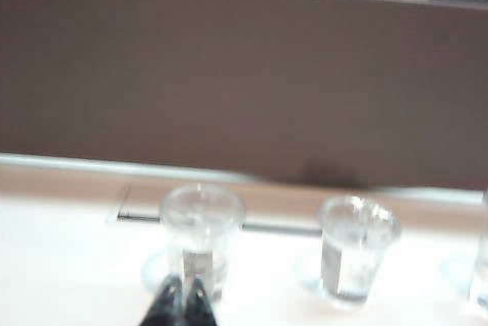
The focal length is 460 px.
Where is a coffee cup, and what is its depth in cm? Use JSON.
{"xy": [356, 250], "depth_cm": 51.3}
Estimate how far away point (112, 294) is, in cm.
55.1
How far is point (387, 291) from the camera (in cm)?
58.8
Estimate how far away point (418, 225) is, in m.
0.73
